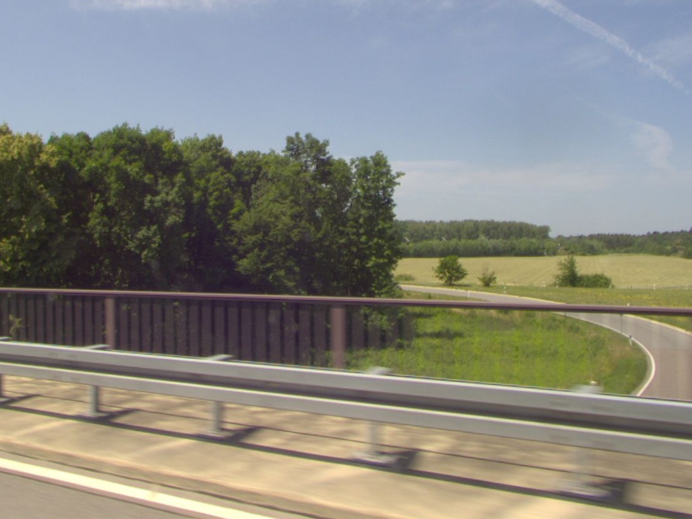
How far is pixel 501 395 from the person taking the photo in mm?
36511

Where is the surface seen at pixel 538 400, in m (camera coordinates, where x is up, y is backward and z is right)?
(-6.58, -33.32, 9.21)

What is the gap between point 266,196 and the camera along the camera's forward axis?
48.7 metres

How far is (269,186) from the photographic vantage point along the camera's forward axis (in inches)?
1932

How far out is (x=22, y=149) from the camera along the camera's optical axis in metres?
30.9

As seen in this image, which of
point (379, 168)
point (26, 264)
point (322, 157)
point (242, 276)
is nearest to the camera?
point (26, 264)

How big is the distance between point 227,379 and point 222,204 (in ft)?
38.8

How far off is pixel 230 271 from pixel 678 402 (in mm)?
27715

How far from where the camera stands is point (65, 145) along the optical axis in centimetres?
3489

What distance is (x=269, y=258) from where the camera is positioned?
40.5 meters

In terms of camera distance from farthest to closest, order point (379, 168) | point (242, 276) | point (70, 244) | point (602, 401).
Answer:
point (379, 168) > point (242, 276) > point (602, 401) > point (70, 244)

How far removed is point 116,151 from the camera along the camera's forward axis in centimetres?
3598

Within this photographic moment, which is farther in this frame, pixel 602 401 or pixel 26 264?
pixel 602 401

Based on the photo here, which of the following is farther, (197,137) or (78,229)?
(197,137)

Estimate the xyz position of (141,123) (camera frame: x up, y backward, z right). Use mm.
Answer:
(8669, -41674, -13591)

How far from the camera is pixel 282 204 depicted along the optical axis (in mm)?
42987

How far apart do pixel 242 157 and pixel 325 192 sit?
314 inches

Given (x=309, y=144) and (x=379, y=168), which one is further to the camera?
(x=379, y=168)

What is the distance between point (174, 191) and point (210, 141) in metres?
13.4

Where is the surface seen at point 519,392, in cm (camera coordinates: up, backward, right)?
(-696, -3722, 927)

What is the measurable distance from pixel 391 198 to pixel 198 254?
62.2 feet

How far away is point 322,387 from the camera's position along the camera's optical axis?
3502 cm

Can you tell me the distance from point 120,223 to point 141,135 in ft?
17.0
